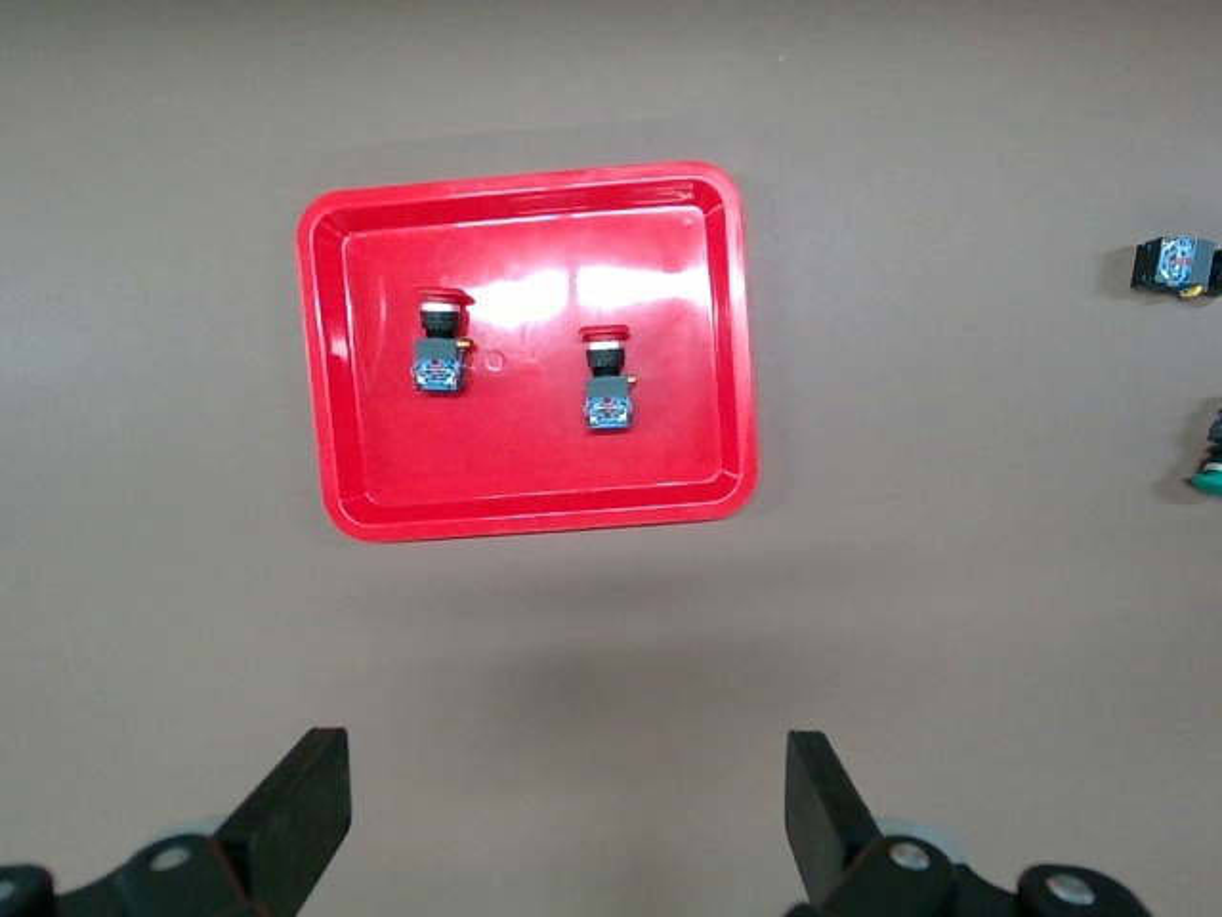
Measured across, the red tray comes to 33 cm.
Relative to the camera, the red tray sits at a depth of 57 cm.
